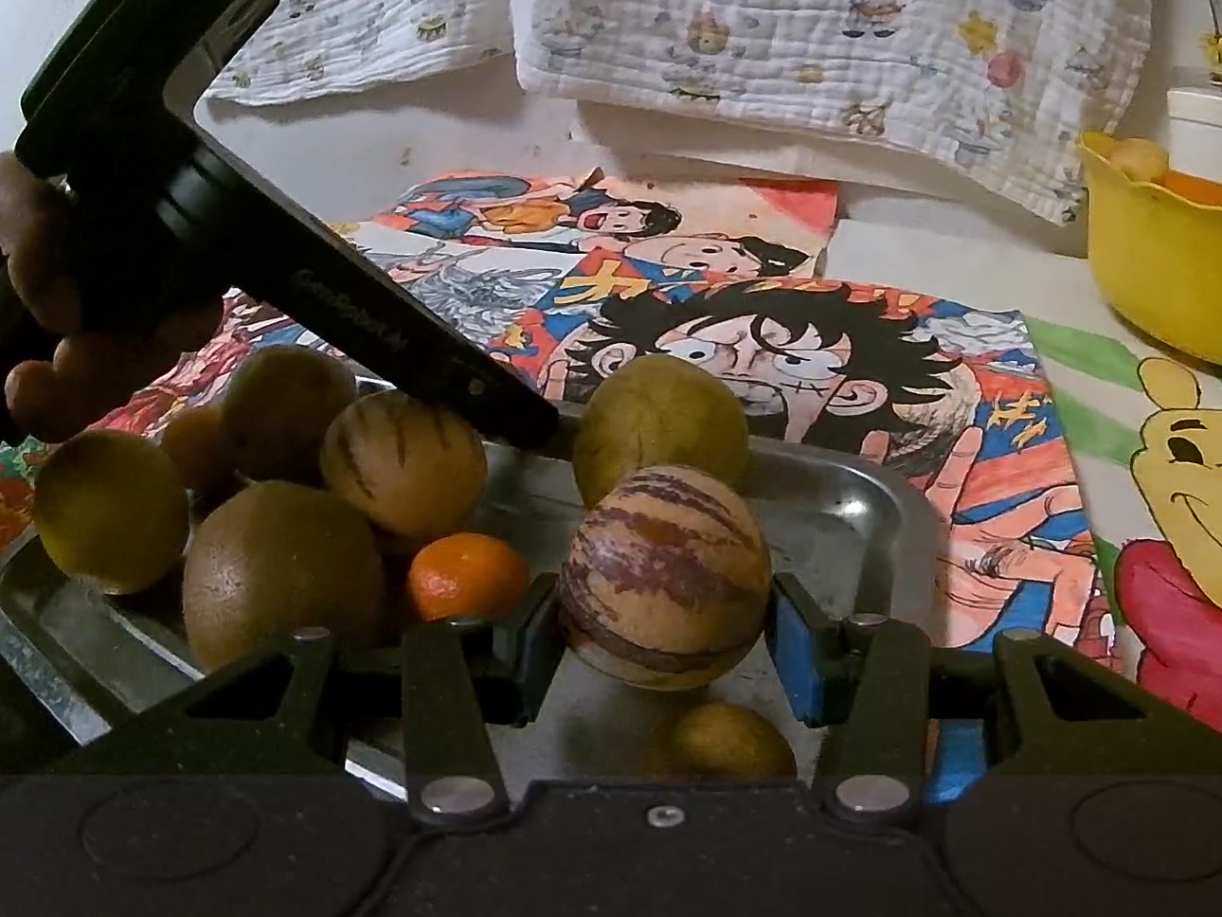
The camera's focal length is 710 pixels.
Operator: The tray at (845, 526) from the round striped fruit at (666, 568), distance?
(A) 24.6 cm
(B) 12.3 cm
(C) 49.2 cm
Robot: B
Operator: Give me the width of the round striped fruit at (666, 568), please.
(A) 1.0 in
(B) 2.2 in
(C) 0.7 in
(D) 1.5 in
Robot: D
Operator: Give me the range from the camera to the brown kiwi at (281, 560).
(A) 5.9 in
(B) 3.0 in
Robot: A
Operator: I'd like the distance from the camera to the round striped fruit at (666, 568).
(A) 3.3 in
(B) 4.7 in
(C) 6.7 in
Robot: B
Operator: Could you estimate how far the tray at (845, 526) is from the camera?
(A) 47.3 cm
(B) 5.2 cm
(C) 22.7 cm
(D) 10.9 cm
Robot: C
